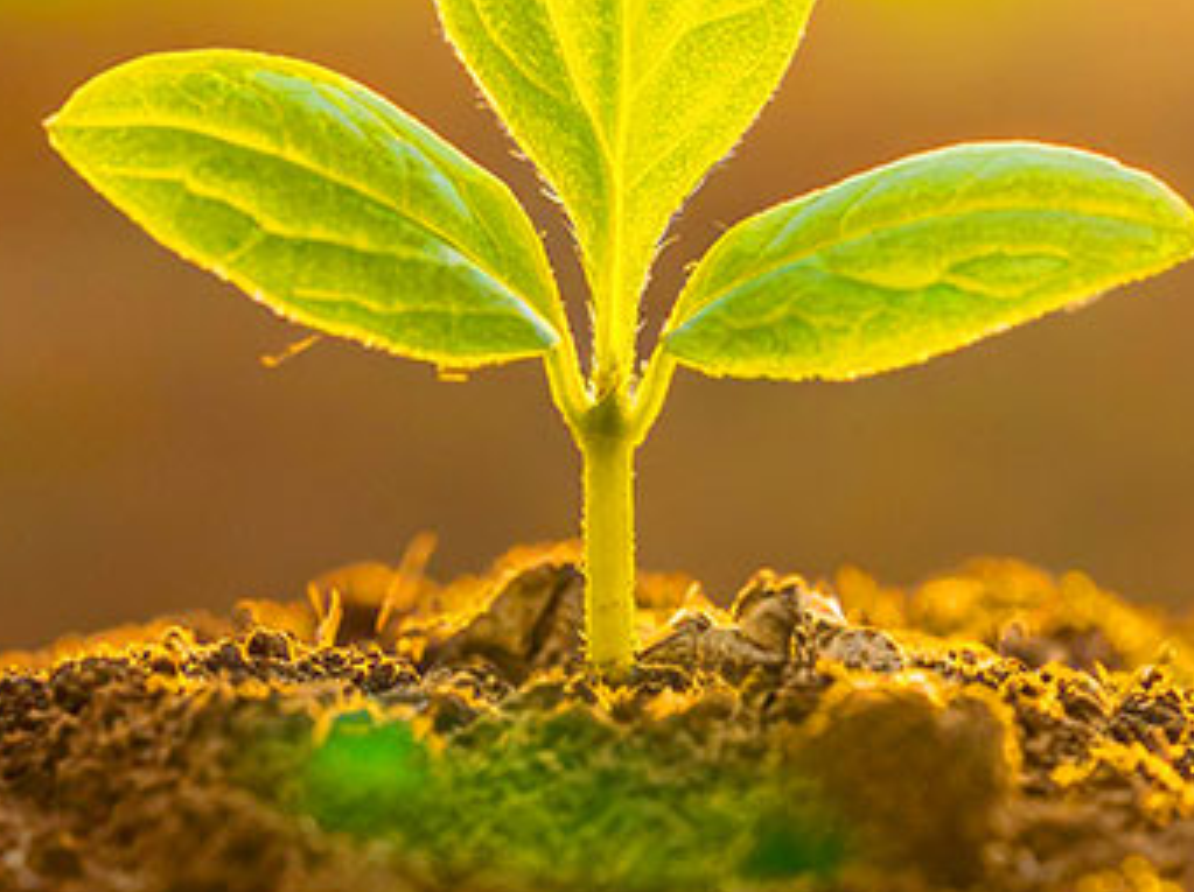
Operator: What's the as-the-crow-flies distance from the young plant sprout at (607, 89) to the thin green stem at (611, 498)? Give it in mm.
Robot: around 25 mm
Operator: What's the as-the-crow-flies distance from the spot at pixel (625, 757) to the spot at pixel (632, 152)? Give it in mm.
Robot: around 40 mm
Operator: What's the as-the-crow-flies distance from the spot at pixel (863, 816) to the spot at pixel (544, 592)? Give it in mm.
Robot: around 48 mm
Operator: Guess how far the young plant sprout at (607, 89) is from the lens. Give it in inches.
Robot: around 8.5 in
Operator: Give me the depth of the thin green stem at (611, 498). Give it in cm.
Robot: around 21.2 cm
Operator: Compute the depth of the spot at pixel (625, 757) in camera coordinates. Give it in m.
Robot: around 0.194 m
